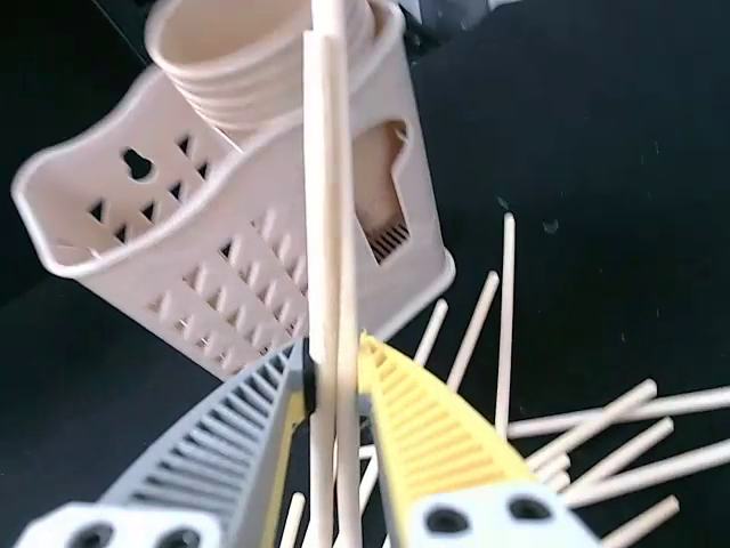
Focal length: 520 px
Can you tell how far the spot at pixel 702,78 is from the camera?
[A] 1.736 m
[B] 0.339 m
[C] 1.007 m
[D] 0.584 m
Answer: [B] 0.339 m
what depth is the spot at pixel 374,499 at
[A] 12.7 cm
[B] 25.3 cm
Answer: [B] 25.3 cm
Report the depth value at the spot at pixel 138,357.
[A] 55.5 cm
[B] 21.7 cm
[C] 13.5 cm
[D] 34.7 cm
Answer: [D] 34.7 cm
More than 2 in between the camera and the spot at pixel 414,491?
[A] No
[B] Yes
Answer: [B] Yes
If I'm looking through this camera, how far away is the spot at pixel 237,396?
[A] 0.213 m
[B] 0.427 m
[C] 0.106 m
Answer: [C] 0.106 m
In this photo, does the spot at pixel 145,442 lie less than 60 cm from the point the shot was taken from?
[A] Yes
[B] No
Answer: [A] Yes
